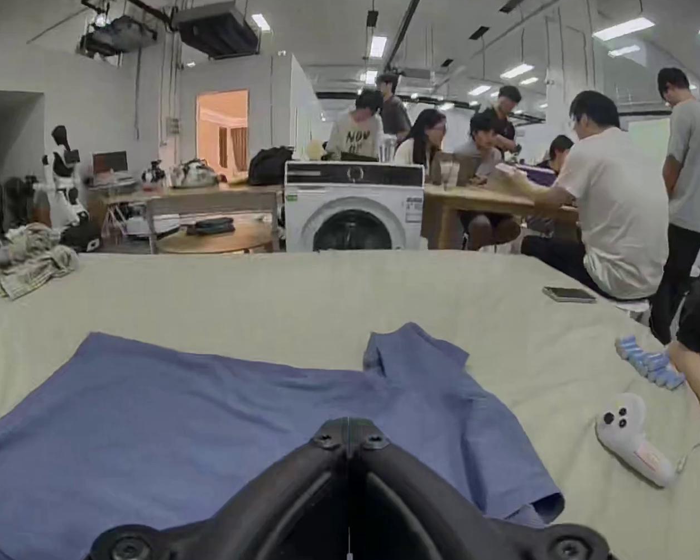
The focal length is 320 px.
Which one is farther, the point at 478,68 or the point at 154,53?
the point at 478,68

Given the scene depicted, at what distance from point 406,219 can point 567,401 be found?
3.523ft

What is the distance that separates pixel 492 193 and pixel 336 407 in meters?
1.377

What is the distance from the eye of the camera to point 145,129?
4.659m

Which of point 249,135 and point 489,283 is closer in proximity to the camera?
point 489,283

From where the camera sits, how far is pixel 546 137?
17.414ft

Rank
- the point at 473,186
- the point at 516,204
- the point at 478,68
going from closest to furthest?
1. the point at 516,204
2. the point at 473,186
3. the point at 478,68

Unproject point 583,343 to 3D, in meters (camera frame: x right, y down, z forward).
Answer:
(0.425, 0.114, 0.471)

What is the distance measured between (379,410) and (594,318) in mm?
569

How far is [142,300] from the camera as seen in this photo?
1.921 ft

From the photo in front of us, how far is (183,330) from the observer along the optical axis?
19.02 inches

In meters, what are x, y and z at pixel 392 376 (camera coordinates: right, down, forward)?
(0.051, 0.116, 0.367)

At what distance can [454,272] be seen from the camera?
31.89 inches

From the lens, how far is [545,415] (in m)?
0.316

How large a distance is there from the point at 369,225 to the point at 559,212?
2.945 feet

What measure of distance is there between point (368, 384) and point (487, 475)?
0.171 metres

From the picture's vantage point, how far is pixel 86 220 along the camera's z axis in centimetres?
276.5

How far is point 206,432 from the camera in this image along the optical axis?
279mm

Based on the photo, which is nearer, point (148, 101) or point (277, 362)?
point (277, 362)

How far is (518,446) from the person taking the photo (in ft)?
0.805

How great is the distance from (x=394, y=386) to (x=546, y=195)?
1.215m

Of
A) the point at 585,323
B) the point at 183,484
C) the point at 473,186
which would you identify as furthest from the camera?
the point at 473,186

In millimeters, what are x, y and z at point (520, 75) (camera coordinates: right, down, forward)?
(4083, -4894, 5865)
